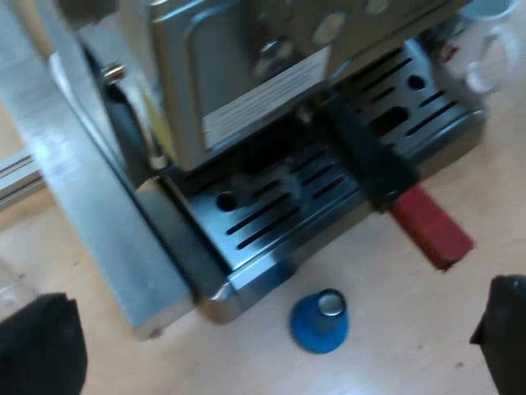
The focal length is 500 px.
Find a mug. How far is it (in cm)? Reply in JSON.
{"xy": [467, 46], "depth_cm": 50.7}
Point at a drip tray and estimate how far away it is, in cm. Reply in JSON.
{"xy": [263, 223], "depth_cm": 42.0}
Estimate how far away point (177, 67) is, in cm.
18.2
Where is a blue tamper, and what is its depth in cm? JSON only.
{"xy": [320, 321], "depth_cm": 38.6}
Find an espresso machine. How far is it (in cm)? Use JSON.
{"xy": [246, 73], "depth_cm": 21.0}
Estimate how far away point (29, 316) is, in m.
0.103
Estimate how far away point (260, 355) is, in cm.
43.0
